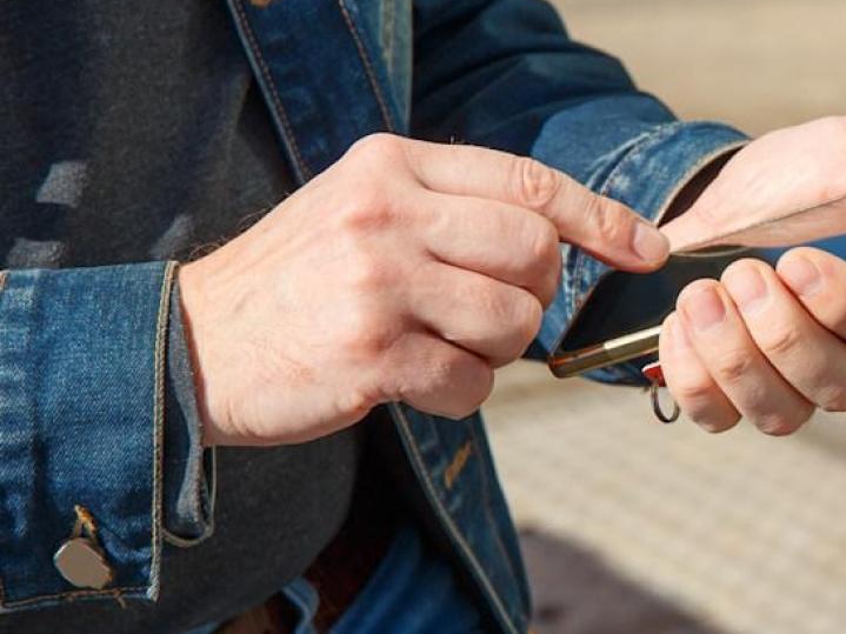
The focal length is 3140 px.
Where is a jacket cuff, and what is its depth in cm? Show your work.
Location: (650, 198)
Edge pixels: (544, 356), (691, 122)
Apparent span = sqrt((691 - 544)^2 + (356 - 122)^2) = 276 px
Real span: about 8.9 cm
Depth = focal length * real span / apparent span = 3140 * 8.9 / 276 = 101.3 cm
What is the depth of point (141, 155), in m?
0.972
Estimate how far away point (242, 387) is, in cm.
88.2
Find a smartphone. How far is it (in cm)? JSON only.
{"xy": [831, 227], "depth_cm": 91.8}
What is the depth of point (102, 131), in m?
0.961
